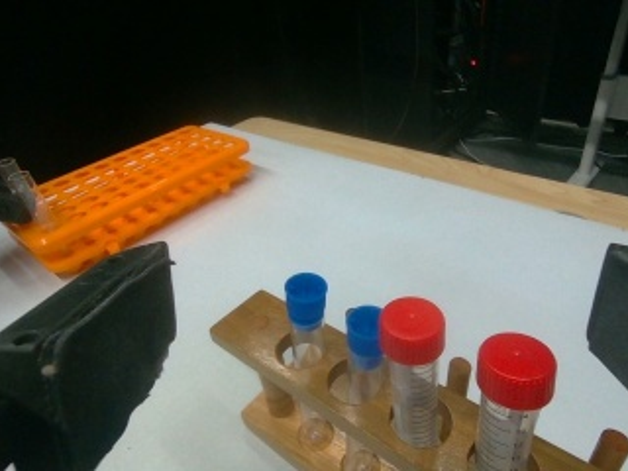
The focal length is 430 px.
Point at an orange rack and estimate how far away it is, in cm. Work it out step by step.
Position in the image: (110, 201)
Edges: (25, 247), (231, 137)
Size in the image = √((231 − 25)² + (247 − 137)²) = 234 px
Real size ≈ 24.0 cm
Distance = focal length × real size ÷ size in the image = 430 × 24.0 ÷ 234 = 44.1 cm
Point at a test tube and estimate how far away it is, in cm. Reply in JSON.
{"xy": [411, 314], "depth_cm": 13.5}
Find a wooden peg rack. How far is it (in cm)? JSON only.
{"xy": [252, 332], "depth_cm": 19.8}
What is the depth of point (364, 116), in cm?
173.4
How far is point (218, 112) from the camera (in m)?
1.481
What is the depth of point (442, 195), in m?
0.446
